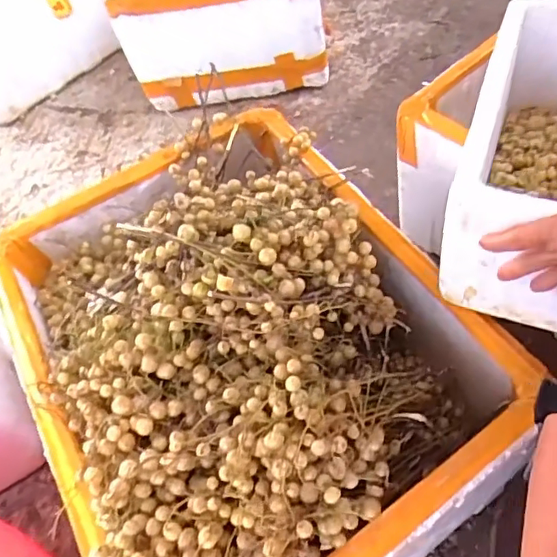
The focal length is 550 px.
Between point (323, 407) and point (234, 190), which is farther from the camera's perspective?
point (234, 190)

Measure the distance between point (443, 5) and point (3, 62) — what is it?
42.46 inches

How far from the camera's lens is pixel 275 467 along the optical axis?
1.465ft

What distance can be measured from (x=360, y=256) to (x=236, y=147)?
0.991 feet

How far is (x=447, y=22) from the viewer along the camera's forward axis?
1.33 metres

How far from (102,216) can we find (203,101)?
0.60 metres

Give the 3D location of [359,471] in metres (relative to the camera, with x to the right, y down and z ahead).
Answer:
(0.074, 0.171, 0.490)

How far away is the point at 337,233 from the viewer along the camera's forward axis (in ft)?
1.83

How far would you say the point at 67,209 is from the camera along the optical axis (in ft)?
2.45

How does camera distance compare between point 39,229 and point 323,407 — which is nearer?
point 323,407

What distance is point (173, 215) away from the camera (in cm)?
59.9

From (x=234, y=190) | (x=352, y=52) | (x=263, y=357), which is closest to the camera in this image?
(x=263, y=357)

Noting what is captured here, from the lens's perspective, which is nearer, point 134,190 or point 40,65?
point 134,190

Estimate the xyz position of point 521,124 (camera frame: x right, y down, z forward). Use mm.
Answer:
(303, -192, 643)

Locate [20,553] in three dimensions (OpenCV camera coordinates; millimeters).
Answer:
(-259, 281, 606)

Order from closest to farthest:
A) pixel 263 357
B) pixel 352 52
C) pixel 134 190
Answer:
pixel 263 357 → pixel 134 190 → pixel 352 52

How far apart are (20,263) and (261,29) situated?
0.70 metres

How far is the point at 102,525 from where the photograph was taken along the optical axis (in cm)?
49.4

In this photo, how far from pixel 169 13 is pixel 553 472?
1088mm

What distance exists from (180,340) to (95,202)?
1.013 ft

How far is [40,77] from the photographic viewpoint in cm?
138.5

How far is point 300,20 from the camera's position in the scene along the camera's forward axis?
3.676 feet

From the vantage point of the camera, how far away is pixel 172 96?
4.134ft
